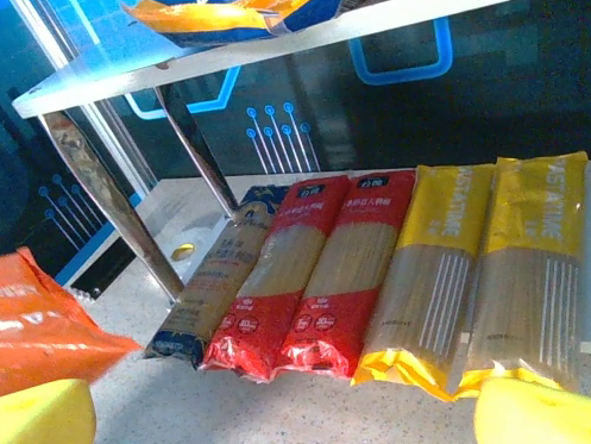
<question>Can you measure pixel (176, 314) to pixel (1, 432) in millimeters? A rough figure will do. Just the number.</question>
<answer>457</answer>
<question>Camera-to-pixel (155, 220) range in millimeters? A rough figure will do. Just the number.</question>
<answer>874</answer>
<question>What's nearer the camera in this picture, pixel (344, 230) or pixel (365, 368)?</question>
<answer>pixel (365, 368)</answer>
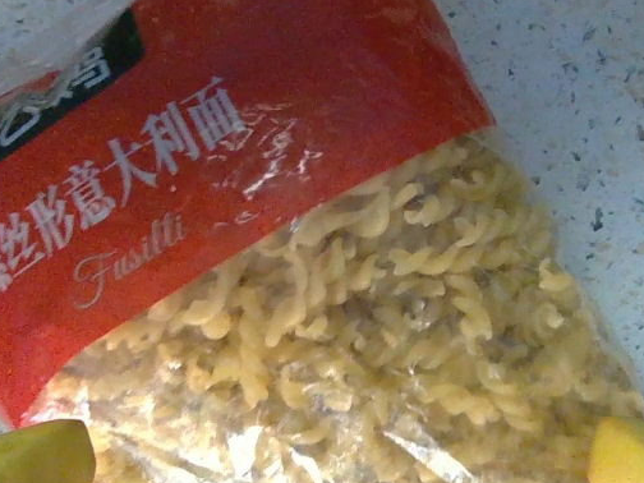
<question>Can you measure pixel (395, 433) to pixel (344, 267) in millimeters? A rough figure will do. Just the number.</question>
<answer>38</answer>
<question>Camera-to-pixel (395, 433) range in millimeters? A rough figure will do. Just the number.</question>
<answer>108</answer>
